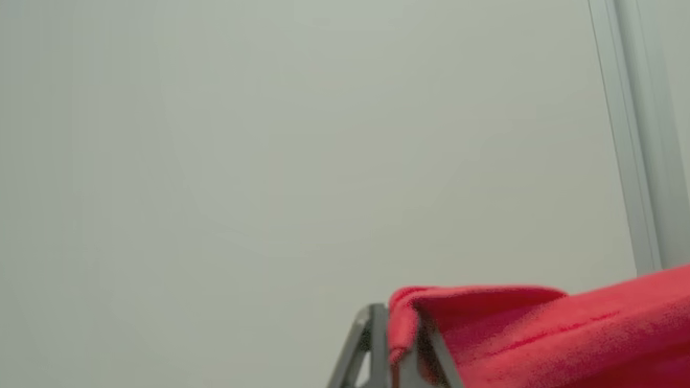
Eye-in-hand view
Given 60 cm, is the spot at x=209, y=59 nearer the camera than that? Reply YES or NO. YES.
Could you estimate how far the spot at x=51, y=184 is from the camera, in cm? Just the number. 48.7
What depth would a depth sensor at the camera report for the spot at x=148, y=361, in cm? Just the number. 46.6
the depth at the spot at x=516, y=137, in cm? Just the number. 49.4
What's the range from the camera to the spot at x=129, y=13, in cm? Just the number. 51.0
